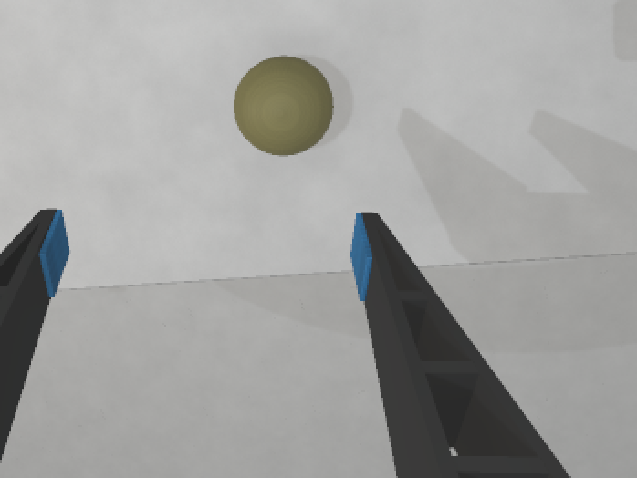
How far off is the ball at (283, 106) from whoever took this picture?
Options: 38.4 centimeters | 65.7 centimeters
38.4 centimeters

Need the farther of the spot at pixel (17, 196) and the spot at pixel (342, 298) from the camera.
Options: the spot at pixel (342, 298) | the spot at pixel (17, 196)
the spot at pixel (342, 298)

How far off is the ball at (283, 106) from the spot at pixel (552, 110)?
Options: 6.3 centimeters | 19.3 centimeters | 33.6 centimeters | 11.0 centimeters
19.3 centimeters

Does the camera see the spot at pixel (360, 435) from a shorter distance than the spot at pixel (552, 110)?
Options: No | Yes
No

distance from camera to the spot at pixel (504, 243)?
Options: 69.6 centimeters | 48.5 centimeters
48.5 centimeters

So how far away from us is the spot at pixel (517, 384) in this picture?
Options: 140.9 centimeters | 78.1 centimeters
140.9 centimeters

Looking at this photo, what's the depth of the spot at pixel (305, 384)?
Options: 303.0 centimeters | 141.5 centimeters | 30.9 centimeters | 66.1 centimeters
141.5 centimeters

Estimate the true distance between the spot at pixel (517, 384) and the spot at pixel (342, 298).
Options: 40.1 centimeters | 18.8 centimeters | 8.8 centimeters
40.1 centimeters

